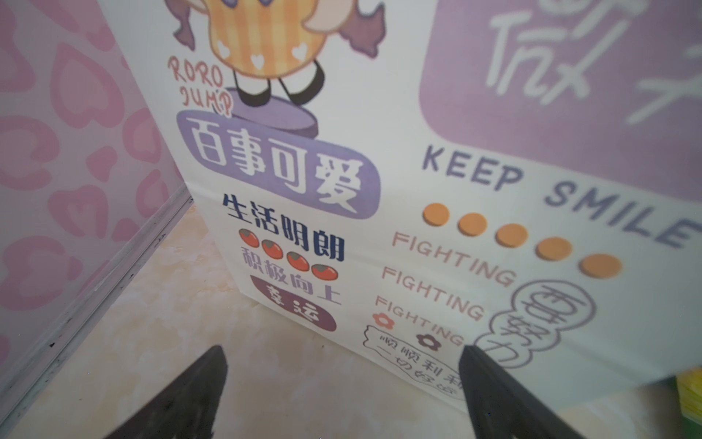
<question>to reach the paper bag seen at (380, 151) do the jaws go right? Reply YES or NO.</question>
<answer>YES</answer>
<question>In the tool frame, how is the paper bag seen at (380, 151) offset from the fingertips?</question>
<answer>right: 13 mm, up: 71 mm and forward: 15 mm</answer>
